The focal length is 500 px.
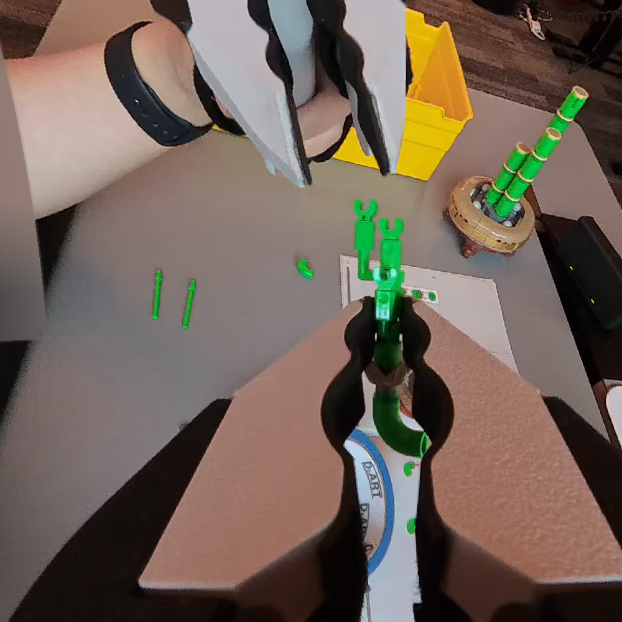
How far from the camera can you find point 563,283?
57.0 cm

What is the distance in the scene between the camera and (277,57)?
0.164 metres

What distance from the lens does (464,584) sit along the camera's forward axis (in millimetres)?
65

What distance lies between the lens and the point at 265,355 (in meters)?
0.427

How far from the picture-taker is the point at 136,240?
0.472 meters

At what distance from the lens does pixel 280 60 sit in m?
0.164

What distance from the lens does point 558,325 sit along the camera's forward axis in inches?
20.48

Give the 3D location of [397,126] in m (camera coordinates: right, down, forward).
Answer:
(0.027, -0.055, 0.151)

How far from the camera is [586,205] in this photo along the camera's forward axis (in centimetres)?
67.9

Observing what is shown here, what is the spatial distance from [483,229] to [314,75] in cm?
33.0

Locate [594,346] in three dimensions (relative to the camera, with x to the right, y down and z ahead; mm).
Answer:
(317, 40, 511)

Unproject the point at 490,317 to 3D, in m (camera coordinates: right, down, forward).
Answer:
(0.192, 0.007, 0.505)

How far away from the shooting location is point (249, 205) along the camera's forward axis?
20.78 inches
